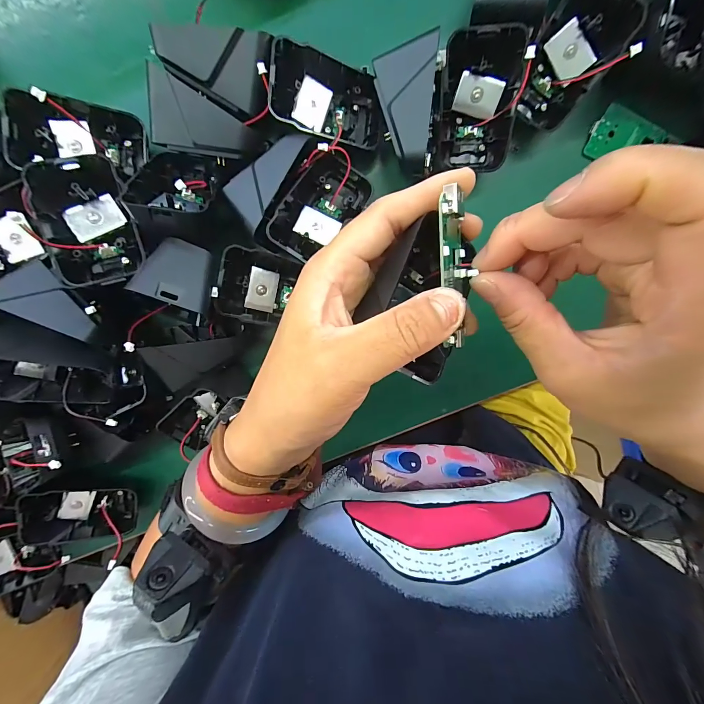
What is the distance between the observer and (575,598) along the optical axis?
147mm

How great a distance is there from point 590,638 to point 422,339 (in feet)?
0.462

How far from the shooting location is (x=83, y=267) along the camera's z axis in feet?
0.623

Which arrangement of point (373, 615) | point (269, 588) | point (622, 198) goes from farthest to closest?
point (269, 588) → point (373, 615) → point (622, 198)

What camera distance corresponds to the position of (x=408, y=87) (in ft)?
0.621

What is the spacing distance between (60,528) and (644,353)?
362mm

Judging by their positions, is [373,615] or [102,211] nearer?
[373,615]

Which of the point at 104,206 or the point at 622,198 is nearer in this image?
the point at 622,198

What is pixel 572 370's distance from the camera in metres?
0.131

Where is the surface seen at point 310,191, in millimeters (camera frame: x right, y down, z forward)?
(-27, -106, 221)

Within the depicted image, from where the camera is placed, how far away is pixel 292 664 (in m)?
0.138

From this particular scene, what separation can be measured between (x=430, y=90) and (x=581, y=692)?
27.8cm

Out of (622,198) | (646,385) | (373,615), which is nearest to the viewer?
(622,198)

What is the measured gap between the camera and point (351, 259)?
14.0cm

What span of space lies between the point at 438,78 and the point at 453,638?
0.284 m

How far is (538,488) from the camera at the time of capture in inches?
8.26

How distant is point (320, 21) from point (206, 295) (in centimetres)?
20.7

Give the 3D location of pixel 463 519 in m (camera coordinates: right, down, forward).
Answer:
(0.063, 0.095, 0.189)

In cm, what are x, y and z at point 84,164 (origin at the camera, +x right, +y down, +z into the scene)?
(-15.0, -10.5, 18.7)

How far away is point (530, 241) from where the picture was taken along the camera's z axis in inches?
4.68

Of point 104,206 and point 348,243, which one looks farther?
point 104,206

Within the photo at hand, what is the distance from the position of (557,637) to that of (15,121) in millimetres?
373

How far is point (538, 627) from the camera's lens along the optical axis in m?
0.138
